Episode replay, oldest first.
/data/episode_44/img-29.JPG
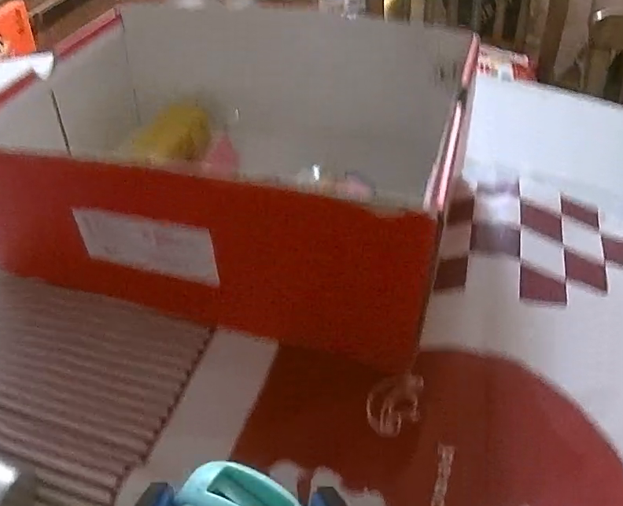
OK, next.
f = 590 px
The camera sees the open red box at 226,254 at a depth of 0.271 m.
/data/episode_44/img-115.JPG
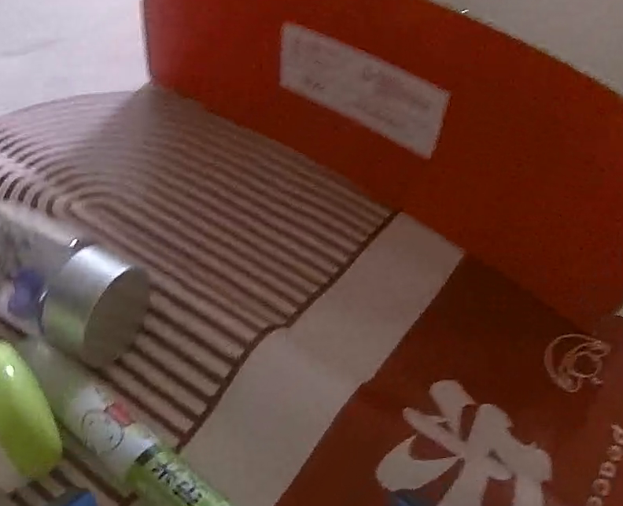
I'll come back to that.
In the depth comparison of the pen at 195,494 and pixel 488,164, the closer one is the pen at 195,494.
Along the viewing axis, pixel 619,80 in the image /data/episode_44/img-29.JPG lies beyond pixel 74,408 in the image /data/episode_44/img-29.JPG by 0.621 m.
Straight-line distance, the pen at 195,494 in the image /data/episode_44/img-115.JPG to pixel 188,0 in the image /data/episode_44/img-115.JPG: 0.230 m.
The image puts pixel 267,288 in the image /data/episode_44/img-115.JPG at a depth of 0.233 m.
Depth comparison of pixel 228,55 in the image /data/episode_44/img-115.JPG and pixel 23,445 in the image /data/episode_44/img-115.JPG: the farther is pixel 228,55 in the image /data/episode_44/img-115.JPG.
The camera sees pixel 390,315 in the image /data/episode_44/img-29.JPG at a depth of 0.265 m.
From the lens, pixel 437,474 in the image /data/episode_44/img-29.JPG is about 0.248 m away.
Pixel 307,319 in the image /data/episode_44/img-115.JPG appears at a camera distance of 0.227 m.
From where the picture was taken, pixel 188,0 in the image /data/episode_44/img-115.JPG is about 0.271 m away.
